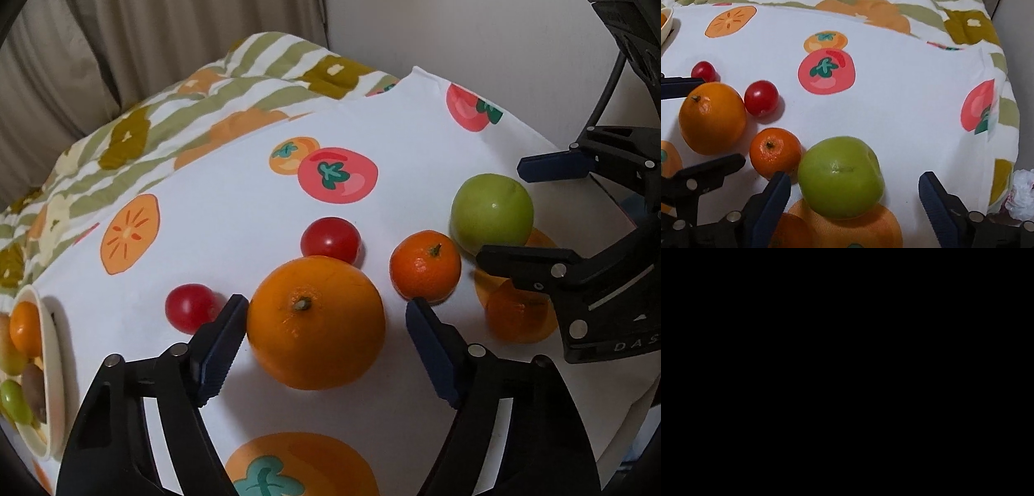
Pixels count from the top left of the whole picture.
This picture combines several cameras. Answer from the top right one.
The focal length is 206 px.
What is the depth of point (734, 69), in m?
0.20
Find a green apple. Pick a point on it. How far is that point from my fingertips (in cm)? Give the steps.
Where the fingertips would meet: pixel (854, 177), depth ≈ 12.9 cm
Green apple: pixel (840, 177), depth ≈ 10.3 cm
Ahead = object depth - fingertip depth = 10.3 - 12.9 = -2.6 cm
Right of the fingertips ≈ -0.7 cm
Down from the fingertips ≈ -0.8 cm
Distance = √(ahead² + right² + down²) = √((-2.6)² + (-0.7)² + (-0.8)²) = 2.8 cm
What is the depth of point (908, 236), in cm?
13.0
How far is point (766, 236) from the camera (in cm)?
7.3
